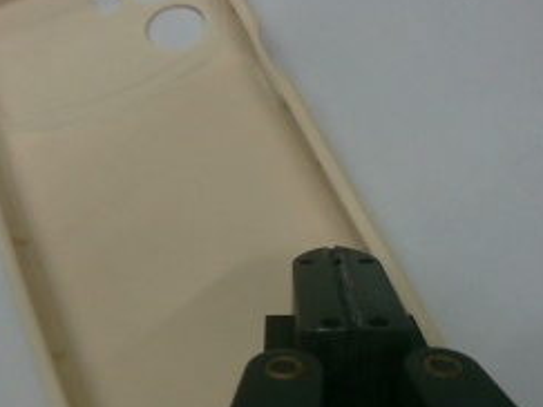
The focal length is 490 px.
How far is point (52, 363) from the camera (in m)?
0.111
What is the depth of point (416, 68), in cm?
13.9
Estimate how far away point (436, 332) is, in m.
0.114
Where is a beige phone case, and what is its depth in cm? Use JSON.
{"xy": [159, 173], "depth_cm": 13.0}
